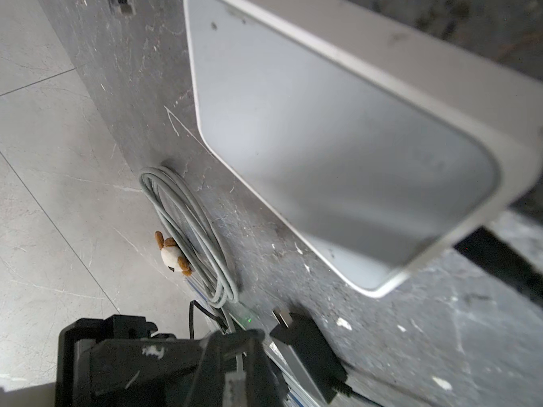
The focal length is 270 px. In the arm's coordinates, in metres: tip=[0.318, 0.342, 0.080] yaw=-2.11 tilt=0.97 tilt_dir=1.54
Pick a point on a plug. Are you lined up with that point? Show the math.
Plug: pixel (316, 367)
Spot straight below the gripper: (352, 240)
Gap right in the picture ≈ 0.025 m, after correcting for the viewing angle (in raw pixels, the point is left of the landing spot)
Gap up in the picture ≈ -0.118 m
Picture right, in the arm's axes = (cos(yaw), sin(yaw)) = (cos(-2.11), sin(-2.11)) = (-0.513, -0.858)
Picture up, in the arm's axes = (-sin(yaw), cos(yaw)) = (0.858, -0.513)
Move = gap right · picture right + gap up · picture up = 0.025 · (-0.513, -0.858) + (-0.118) · (0.858, -0.513) = (-0.114, 0.039) m
Target = tip + move = (0.318, 0.342) + (-0.114, 0.039) = (0.204, 0.381) m
Distance to move = √((-0.114)² + 0.039²) = 0.120 m
Lined up (within 0.02 m)? 0.120 ≥ 0.02, so no
